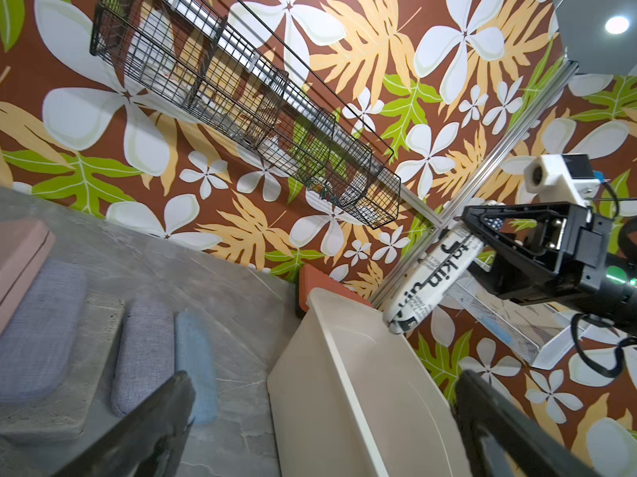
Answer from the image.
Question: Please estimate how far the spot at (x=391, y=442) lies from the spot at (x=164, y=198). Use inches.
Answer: Around 24.2 inches

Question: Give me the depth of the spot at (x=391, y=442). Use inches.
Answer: Around 17.8 inches

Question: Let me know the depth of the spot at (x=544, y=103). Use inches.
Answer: Around 30.8 inches

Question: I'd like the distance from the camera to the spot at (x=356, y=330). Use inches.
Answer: Around 20.3 inches

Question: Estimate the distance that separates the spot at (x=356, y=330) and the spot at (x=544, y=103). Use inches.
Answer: Around 33.7 inches

